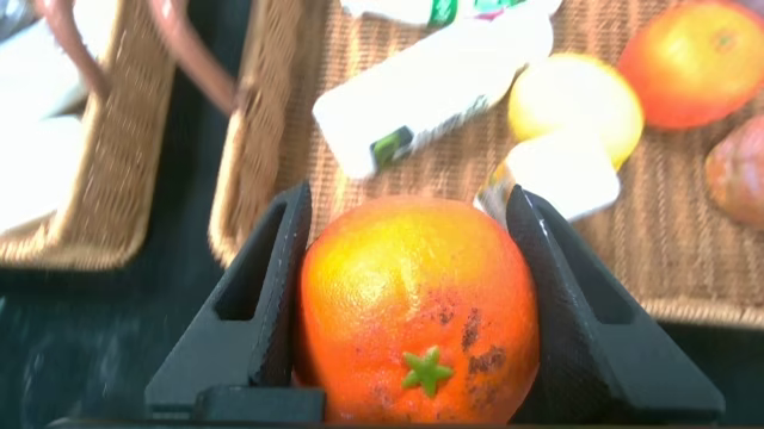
Q: A bar sliding in from the right side of the image would reach which one last, the lemon or the orange at pixel <418, 347>? Format: JSON
A: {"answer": "the orange"}
Q: To find the lemon in a copy of this photo rotated 180 degrees, should you look on the left or right? Format: JSON
A: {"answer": "left"}
Q: With y pointing up, when moving the mouse from the white tube bottle at pixel <412, 99> to the orange at pixel <418, 347>, is the vertical offset positive or negative? Format: JSON
A: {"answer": "negative"}
Q: If this were one lens of a stereo pair, which would show the larger disparity between left and right images: the orange at pixel <418, 347> or the lemon? Format: JSON
A: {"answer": "the orange"}
